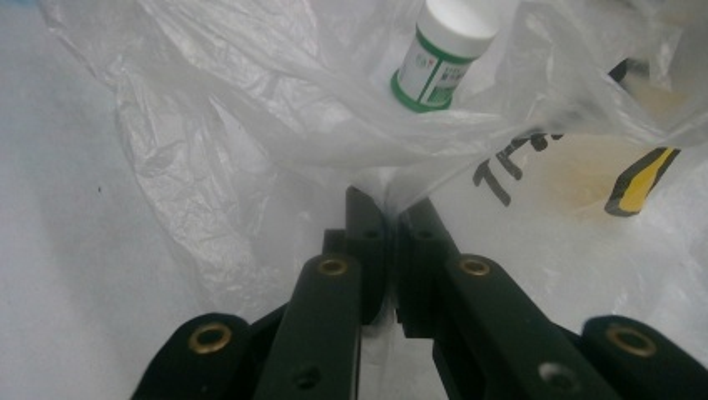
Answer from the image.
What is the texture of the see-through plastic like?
Wrinkled and crinkly
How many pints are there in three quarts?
There are six pints in three quarts.
What's the depth of the jar at <439, 57> in this frame?
18.1cm.
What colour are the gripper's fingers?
The gripper's fingers are black.
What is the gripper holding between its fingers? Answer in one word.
Bag
